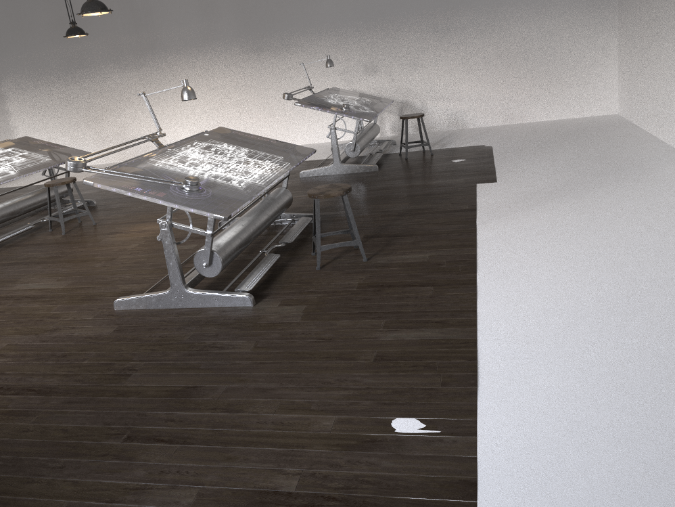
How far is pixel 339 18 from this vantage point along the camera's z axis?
357 inches

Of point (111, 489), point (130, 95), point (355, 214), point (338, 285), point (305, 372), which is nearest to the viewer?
point (111, 489)

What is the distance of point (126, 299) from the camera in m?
3.91

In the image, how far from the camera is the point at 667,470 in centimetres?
200

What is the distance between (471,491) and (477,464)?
136 mm

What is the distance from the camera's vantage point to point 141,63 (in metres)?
10.0

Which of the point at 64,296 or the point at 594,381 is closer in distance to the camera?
the point at 594,381

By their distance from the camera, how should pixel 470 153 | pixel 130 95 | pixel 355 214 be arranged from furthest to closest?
1. pixel 130 95
2. pixel 470 153
3. pixel 355 214

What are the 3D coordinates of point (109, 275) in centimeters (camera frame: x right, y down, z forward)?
(-177, 17, 466)

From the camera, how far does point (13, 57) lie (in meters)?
10.5

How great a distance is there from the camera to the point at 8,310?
4217 mm

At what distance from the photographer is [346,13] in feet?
29.6

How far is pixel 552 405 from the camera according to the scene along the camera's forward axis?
94.8 inches

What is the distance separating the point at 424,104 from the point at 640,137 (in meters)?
3.32

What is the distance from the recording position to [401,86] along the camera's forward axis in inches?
363

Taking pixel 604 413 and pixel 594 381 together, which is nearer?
pixel 604 413

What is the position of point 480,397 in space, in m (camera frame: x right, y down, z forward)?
(0.59, 0.59, 2.52)

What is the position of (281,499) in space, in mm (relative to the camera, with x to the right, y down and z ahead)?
(-194, 845, 2105)

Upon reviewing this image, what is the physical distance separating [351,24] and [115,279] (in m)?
6.13

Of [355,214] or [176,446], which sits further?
[355,214]

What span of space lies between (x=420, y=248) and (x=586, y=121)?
537 cm

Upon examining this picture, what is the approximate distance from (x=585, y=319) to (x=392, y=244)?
5.66 feet

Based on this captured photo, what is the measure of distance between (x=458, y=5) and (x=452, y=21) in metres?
0.24
